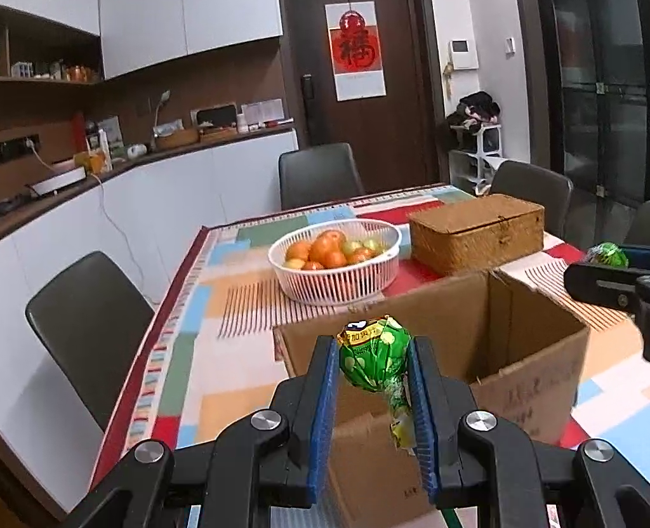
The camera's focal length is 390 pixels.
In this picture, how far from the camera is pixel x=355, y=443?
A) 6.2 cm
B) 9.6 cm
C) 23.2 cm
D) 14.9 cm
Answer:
C) 23.2 cm
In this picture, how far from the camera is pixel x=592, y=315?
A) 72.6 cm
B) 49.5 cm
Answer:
B) 49.5 cm
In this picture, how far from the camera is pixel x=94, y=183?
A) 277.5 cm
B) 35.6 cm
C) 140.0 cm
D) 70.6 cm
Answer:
C) 140.0 cm
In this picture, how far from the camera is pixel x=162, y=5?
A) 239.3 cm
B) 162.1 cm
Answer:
B) 162.1 cm
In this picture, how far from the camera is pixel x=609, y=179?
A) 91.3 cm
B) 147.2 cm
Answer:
B) 147.2 cm
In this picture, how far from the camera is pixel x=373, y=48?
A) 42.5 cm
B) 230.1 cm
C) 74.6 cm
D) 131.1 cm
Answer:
B) 230.1 cm
